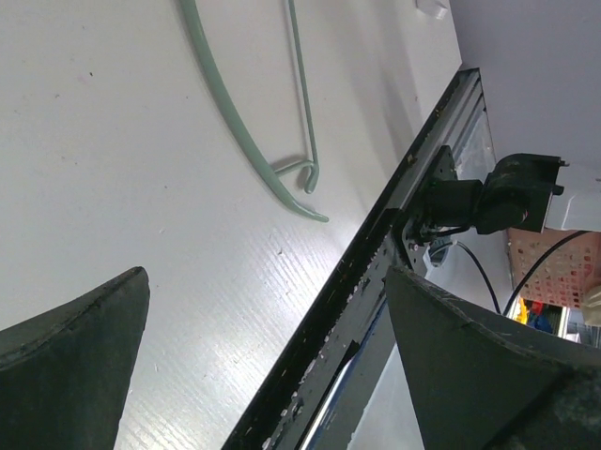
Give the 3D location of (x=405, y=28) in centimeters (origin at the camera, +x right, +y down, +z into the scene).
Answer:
(13.0, -24.6, 51.3)

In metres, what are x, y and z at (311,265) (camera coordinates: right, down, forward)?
(0.009, 0.038, 0.382)

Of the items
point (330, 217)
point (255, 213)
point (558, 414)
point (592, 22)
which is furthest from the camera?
point (592, 22)

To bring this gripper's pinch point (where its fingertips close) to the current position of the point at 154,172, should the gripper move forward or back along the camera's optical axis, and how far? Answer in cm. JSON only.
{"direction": "forward", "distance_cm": 10.2}

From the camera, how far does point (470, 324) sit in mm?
92

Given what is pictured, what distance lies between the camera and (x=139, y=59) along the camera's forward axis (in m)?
0.240

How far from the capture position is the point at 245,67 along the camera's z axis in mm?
308

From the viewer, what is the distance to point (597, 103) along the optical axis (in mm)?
678

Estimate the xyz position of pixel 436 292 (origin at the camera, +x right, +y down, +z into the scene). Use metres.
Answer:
(0.037, 0.019, 0.115)

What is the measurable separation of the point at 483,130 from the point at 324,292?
51.3 centimetres

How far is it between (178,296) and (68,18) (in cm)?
17.7

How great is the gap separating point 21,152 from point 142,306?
0.121 meters

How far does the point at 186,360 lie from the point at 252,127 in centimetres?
18.1

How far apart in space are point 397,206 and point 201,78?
1.021ft

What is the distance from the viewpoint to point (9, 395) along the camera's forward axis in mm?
66

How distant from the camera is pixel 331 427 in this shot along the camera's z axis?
1.346 feet

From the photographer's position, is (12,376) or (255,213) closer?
(12,376)

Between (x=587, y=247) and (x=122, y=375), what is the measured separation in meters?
0.920

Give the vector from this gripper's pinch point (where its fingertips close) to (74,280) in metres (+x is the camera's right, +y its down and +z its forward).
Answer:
(-0.113, 0.013, 0.066)

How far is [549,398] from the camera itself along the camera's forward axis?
2.56 inches

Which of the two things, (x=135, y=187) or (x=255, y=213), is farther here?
(x=255, y=213)

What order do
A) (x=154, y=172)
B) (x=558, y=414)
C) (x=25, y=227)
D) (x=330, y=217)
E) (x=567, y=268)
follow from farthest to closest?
(x=567, y=268) > (x=330, y=217) > (x=154, y=172) > (x=25, y=227) > (x=558, y=414)

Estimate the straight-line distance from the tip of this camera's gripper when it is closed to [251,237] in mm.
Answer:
173

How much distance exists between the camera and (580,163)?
2.471 feet

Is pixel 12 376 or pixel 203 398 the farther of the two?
pixel 203 398

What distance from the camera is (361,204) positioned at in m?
0.449

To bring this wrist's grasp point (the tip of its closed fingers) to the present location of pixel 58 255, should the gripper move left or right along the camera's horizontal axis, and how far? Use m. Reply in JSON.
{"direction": "left", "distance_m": 0.118}
